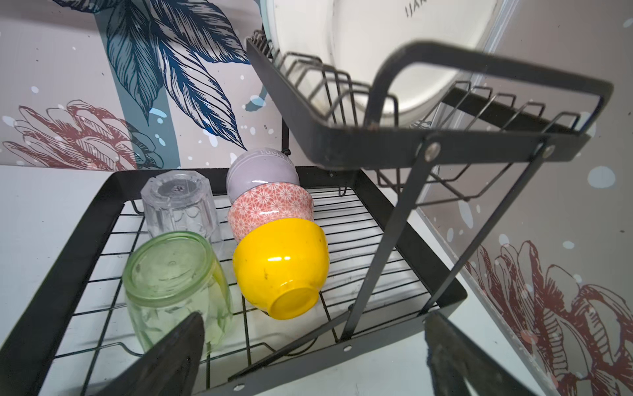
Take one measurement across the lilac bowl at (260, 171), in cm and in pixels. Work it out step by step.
Real span ≈ 9.8 cm
Opposite edges: (226, 180), (292, 163)
Span in pixels = √((292 - 226)² + (180 - 163)²) = 68 px
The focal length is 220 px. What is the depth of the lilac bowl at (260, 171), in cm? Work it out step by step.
Distance = focal length × real span / span in pixels = 220 × 9.8 / 68 = 31.7 cm
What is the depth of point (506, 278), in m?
0.36
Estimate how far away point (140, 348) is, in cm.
22.3
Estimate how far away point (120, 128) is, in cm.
44.0
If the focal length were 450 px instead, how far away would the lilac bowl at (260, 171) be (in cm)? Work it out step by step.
Distance = focal length × real span / span in pixels = 450 × 9.8 / 68 = 64.9 cm
